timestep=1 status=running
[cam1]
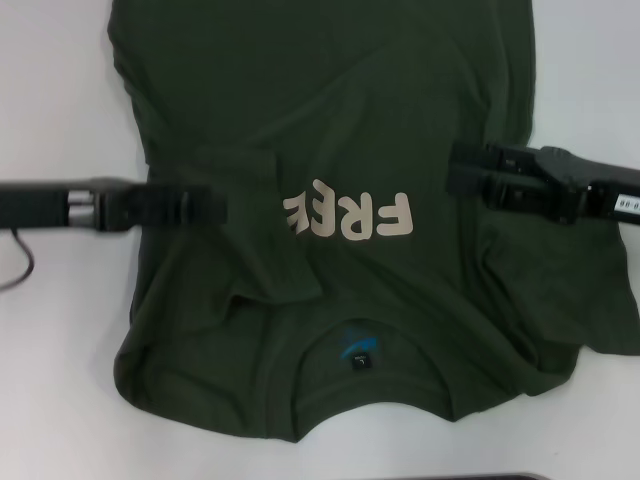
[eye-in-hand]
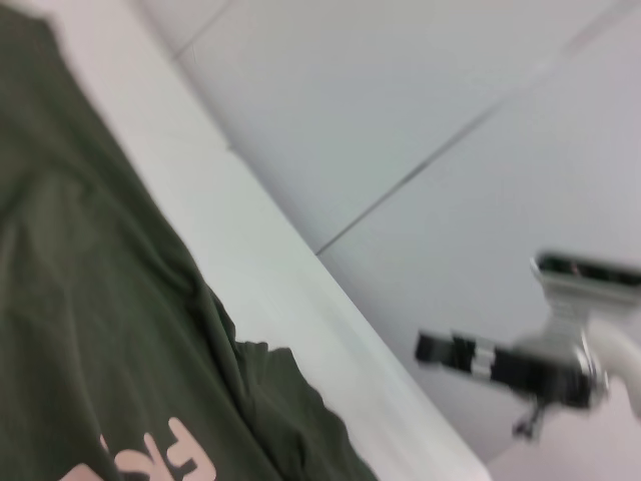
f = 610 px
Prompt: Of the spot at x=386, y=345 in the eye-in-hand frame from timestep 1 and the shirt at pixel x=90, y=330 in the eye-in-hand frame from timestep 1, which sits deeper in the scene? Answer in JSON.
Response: {"result": "spot at x=386, y=345 in the eye-in-hand frame from timestep 1"}

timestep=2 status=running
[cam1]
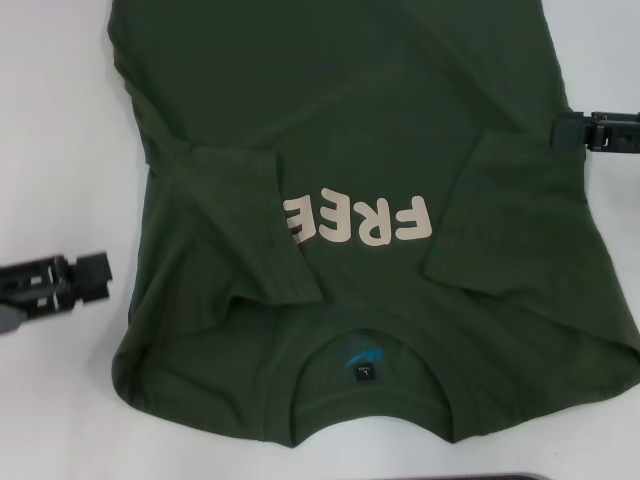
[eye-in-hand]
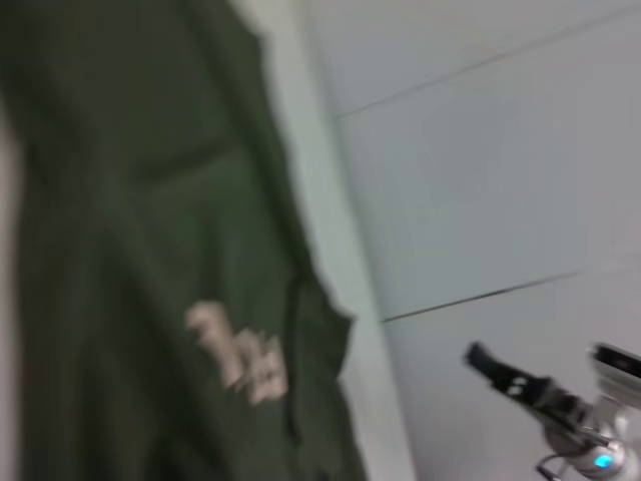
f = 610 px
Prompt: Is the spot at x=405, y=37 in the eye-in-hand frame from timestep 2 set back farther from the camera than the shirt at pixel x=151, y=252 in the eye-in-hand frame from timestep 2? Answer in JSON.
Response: {"result": true}

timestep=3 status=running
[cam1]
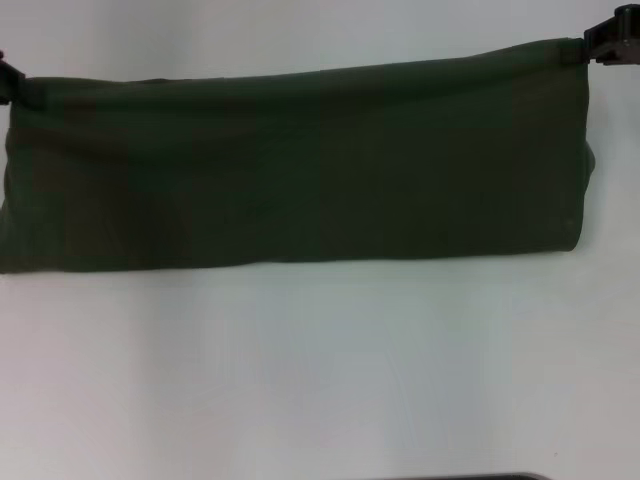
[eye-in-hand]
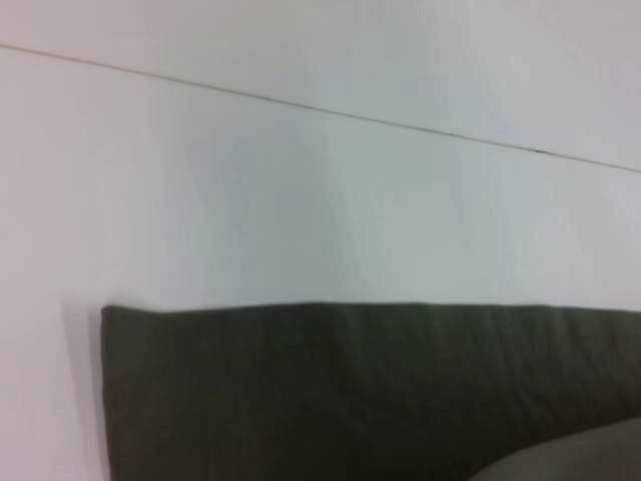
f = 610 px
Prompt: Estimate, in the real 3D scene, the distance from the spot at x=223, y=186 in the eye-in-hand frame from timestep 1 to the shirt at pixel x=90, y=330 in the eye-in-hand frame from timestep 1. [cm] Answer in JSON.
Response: {"result_cm": 39.4}

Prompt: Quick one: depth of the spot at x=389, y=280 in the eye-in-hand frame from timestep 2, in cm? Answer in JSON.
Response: {"result_cm": 97.5}

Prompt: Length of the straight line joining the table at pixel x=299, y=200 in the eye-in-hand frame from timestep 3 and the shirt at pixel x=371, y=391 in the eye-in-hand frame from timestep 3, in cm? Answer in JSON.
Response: {"result_cm": 12.2}

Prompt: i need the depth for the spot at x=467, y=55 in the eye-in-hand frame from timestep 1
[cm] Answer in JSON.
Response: {"result_cm": 80.5}

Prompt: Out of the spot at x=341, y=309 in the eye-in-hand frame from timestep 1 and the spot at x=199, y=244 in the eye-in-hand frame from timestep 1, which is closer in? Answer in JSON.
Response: {"result": "spot at x=199, y=244 in the eye-in-hand frame from timestep 1"}

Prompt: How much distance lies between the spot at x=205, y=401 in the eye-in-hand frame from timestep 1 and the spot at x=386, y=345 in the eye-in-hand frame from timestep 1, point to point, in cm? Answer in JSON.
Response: {"result_cm": 45.6}

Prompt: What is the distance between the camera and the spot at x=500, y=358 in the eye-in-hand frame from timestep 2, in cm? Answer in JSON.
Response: {"result_cm": 89.4}

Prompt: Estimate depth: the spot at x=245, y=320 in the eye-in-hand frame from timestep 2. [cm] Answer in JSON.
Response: {"result_cm": 45.1}

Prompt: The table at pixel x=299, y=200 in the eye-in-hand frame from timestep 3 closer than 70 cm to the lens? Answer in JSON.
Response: {"result": true}

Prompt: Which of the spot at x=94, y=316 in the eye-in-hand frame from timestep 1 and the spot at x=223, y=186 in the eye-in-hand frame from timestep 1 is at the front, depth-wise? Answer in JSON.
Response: {"result": "spot at x=94, y=316 in the eye-in-hand frame from timestep 1"}

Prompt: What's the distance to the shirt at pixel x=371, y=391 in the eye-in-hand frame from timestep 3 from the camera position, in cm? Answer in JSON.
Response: {"result_cm": 33.6}

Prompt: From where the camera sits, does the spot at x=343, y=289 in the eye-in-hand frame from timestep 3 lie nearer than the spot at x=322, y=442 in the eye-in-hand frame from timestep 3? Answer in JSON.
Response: {"result": false}

